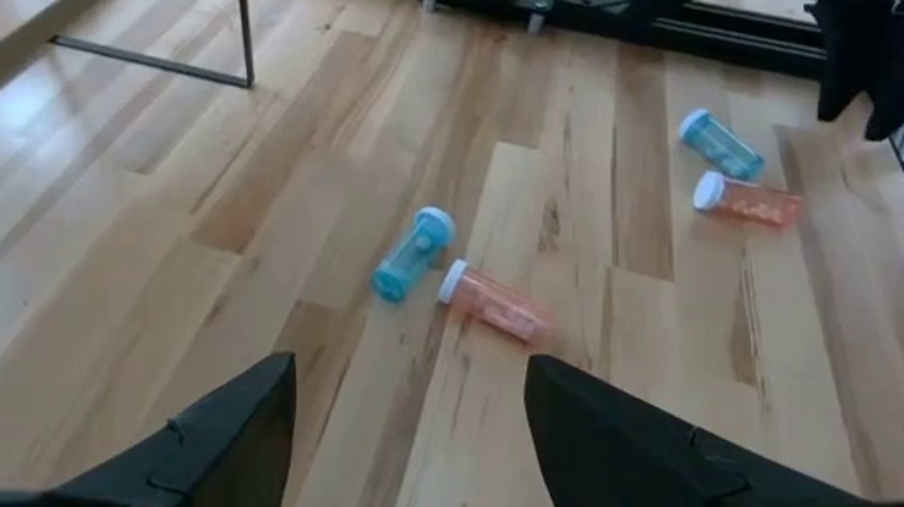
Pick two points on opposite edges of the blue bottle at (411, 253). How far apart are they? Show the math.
Physical span ≈ 6.5 cm
Opposite edges: (379, 294), (444, 214)
Apparent span = √((444 − 379)² + (294 − 214)²) = 103 px
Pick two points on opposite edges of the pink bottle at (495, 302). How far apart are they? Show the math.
Physical span ≈ 6.6 cm
Opposite edges: (447, 278), (552, 331)
Apparent span = √((552 − 447)² + (331 − 278)²) = 118 px
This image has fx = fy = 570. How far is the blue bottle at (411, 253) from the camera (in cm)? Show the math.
Depth = focal length × physical span / apparent span = 570 × 6.5 / 103 = 36.0 cm
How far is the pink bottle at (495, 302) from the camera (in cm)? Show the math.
Depth = focal length × physical span / apparent span = 570 × 6.6 / 118 = 31.9 cm
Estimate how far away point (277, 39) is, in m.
0.516
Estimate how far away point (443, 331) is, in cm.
32.8
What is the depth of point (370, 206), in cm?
38.7
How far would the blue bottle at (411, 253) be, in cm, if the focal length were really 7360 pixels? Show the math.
Depth = focal length × physical span / apparent span = 7360 × 6.5 / 103 = 464.5 cm
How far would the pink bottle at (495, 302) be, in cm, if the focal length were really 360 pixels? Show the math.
Depth = focal length × physical span / apparent span = 360 × 6.6 / 118 = 20.1 cm
